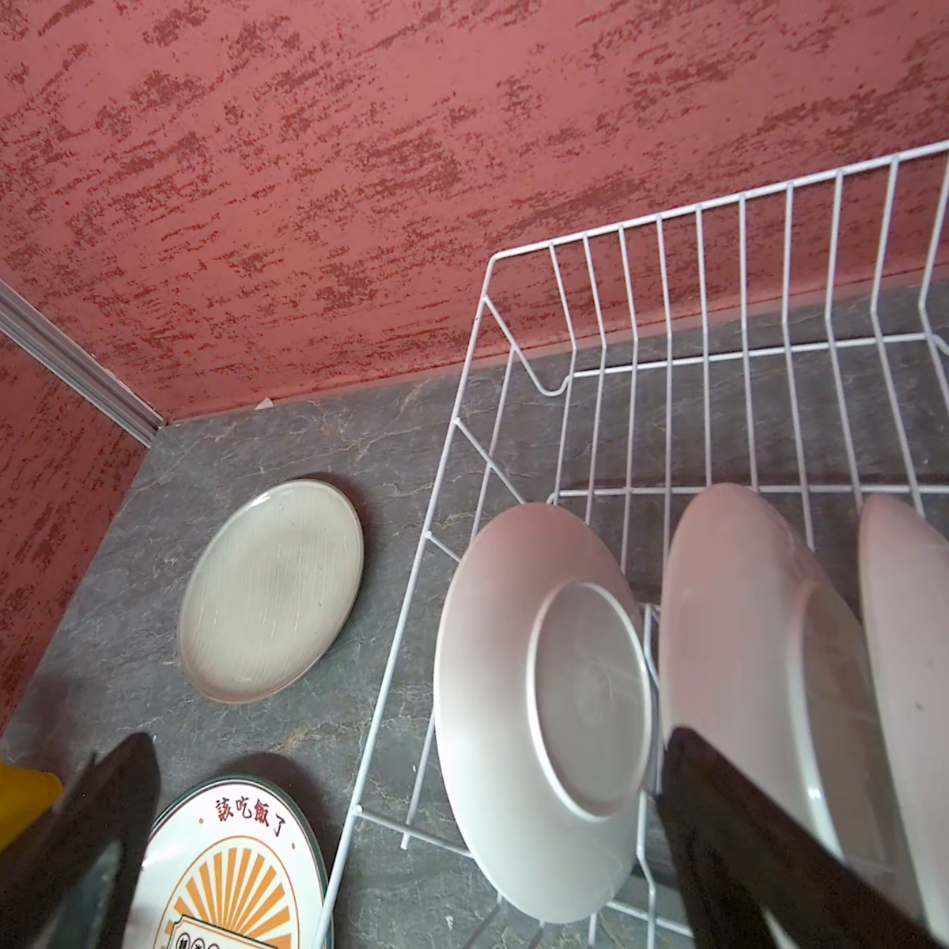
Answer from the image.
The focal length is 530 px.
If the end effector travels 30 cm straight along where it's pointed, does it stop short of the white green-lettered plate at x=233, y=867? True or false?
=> False.
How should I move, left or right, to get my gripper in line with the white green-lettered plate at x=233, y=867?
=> Left.
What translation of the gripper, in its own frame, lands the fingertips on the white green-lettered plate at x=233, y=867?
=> 12.3 cm to the left; 32.4 cm down; 15.8 cm forward.
